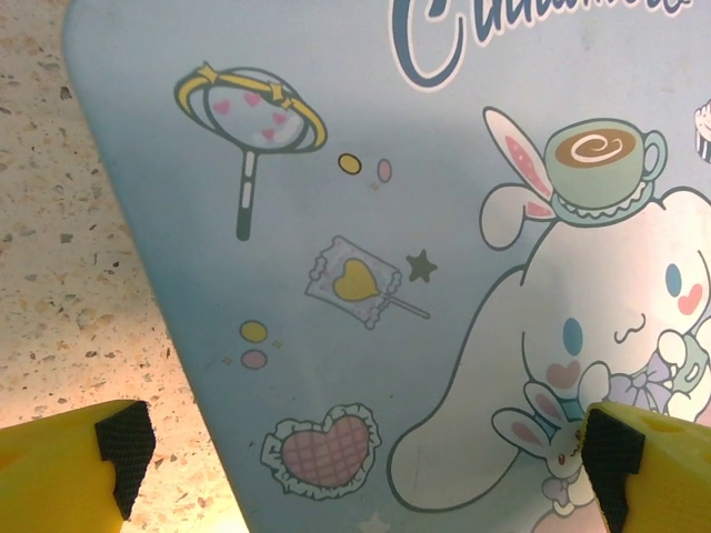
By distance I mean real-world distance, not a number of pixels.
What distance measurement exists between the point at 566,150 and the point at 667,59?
37 mm

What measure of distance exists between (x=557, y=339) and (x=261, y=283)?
6.7cm

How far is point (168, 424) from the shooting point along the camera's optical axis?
129 mm

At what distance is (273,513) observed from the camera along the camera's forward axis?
8.9 centimetres

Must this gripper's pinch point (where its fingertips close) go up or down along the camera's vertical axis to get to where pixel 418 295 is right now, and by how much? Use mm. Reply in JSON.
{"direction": "up", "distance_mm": 28}

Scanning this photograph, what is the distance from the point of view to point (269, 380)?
85 mm

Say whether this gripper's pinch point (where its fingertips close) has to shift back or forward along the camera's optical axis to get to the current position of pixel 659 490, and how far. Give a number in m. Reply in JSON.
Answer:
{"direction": "back", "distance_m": 0.024}

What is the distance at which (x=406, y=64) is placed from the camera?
8.5 centimetres

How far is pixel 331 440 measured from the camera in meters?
0.088

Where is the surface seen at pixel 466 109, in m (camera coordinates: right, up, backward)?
(0.023, 0.033, -0.090)

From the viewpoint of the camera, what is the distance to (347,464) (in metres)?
0.089

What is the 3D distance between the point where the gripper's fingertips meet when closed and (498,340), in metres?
0.035

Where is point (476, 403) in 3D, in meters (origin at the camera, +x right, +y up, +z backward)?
(0.026, -0.030, -0.094)

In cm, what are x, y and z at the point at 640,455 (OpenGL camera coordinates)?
(4.9, -3.3, -7.4)

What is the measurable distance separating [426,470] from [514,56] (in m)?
0.090

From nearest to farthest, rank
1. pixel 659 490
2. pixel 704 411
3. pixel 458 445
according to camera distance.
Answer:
pixel 659 490 < pixel 458 445 < pixel 704 411

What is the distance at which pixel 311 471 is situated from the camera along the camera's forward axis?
0.290 feet

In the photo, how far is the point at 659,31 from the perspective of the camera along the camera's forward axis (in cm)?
10.3

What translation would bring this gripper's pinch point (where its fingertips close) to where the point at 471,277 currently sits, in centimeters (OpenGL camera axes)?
(2.4, 3.2, 0.0)

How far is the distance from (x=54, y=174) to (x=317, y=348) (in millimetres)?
92

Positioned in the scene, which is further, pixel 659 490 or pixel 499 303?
pixel 499 303

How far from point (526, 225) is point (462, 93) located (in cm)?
3.2

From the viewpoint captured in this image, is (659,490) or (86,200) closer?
(659,490)

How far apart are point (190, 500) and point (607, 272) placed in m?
0.135

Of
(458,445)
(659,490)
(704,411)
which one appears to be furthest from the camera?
(704,411)

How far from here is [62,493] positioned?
6.9cm
